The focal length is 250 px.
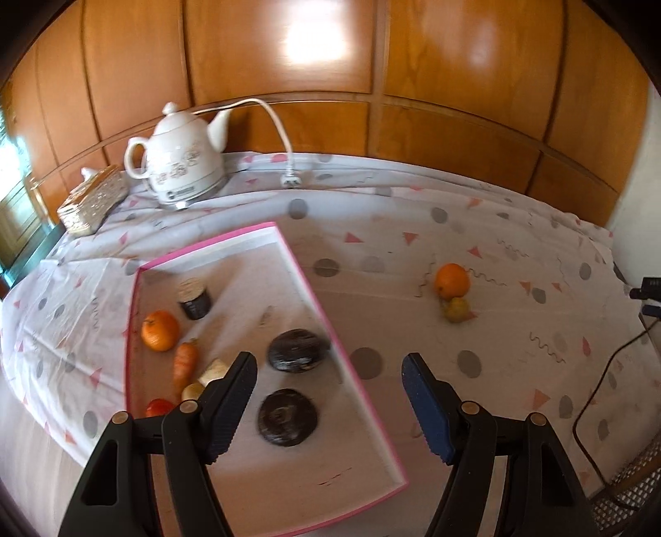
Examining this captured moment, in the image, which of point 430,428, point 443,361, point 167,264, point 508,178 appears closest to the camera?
point 430,428

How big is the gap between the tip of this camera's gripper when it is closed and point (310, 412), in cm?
6.3

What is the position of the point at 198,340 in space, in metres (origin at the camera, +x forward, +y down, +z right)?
(0.222, 0.051, -0.127)

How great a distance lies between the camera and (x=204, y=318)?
0.785 feet

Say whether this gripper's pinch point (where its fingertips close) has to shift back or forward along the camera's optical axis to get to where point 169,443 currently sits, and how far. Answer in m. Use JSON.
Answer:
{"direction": "back", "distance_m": 0.079}

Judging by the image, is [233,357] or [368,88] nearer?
[233,357]

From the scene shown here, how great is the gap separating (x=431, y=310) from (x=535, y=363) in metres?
0.148

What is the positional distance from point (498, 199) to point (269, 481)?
0.582 m

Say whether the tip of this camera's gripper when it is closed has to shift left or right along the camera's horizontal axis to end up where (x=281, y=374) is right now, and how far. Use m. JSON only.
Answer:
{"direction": "left", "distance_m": 0.040}

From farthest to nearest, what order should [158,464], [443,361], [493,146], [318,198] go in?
[493,146] > [318,198] > [443,361] > [158,464]

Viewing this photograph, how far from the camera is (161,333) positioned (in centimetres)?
19.3

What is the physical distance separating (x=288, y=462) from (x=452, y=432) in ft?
0.469

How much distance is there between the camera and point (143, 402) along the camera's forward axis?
0.170m

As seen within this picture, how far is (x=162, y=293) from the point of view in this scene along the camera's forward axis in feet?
0.848

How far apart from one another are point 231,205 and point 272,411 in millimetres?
317

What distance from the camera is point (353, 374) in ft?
0.571

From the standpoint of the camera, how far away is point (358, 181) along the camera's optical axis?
0.428m

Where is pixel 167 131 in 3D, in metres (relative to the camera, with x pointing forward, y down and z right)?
(0.310, -0.271, -0.279)

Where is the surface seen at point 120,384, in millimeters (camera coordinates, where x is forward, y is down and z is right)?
(182, 100, -215)

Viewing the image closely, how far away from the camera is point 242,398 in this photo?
0.090m

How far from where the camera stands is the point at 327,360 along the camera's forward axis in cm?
21.1

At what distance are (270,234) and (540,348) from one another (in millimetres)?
367

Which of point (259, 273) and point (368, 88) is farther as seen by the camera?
point (368, 88)

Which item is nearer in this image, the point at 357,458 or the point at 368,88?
the point at 357,458

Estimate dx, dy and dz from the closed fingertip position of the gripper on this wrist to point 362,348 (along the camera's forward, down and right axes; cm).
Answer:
(9.5, 2.1, 3.0)

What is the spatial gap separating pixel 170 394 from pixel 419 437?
21.8 cm

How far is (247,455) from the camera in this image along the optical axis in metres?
0.156
